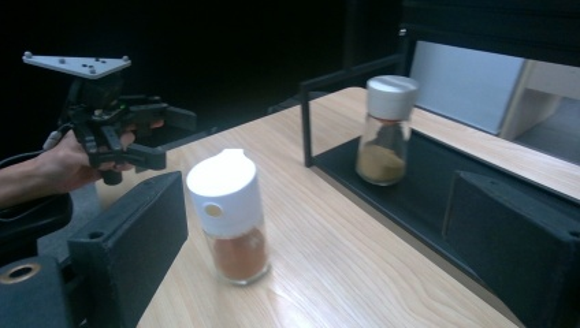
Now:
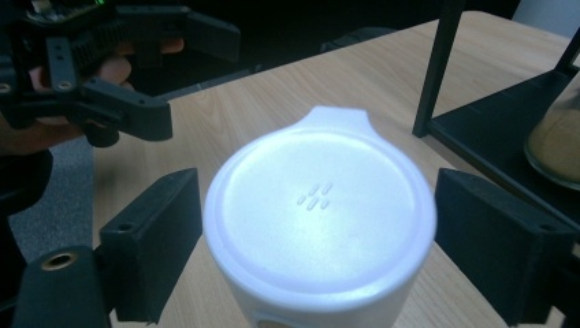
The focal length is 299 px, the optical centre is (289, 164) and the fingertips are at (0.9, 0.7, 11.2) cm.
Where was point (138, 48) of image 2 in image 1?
[138, 126]
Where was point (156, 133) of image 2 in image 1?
[159, 165]
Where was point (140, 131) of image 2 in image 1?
[151, 165]
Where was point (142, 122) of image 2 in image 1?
[153, 161]
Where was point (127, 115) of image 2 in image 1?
[146, 158]
